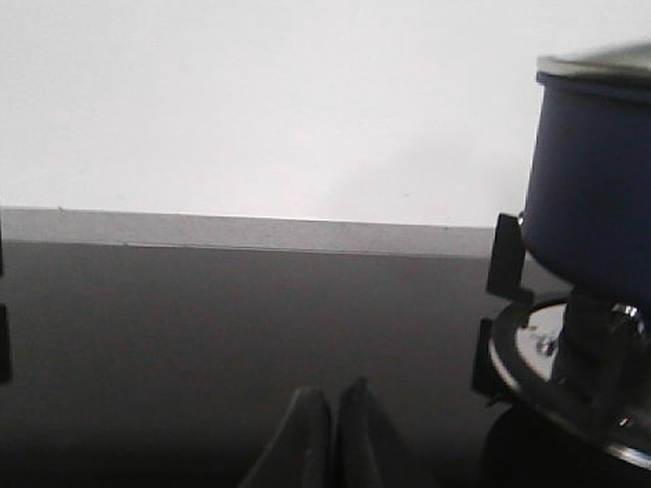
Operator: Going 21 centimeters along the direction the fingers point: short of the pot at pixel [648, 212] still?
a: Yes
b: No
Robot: b
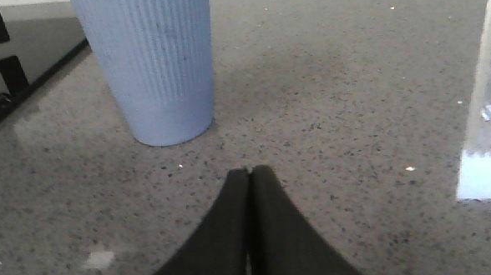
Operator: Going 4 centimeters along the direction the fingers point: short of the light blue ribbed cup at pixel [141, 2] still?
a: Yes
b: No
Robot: a
